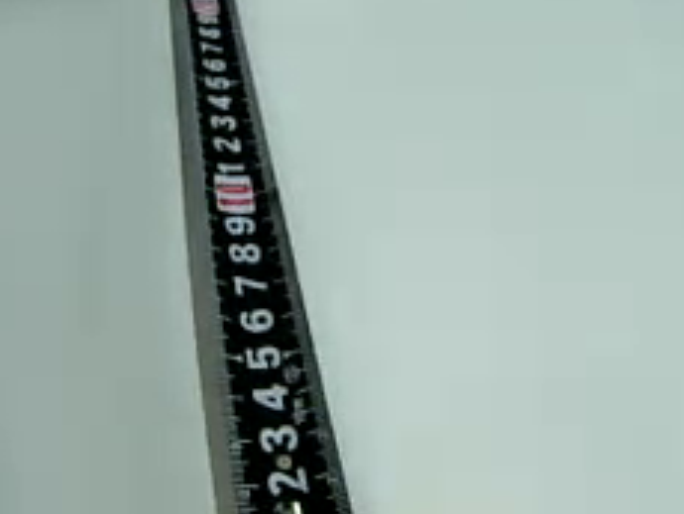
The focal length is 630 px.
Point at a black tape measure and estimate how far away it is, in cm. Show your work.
Position in the image: (251, 322)
Opposite edges: (194, 277), (289, 255)
Size in the image = √((289 - 194)² + (277 - 255)²) = 98 px
Real size ≈ 2.5 cm
Distance = focal length × real size / size in the image = 630 × 2.5 / 98 = 16.1 cm
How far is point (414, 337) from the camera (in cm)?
15.9
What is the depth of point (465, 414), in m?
0.146
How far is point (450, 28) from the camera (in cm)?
23.9
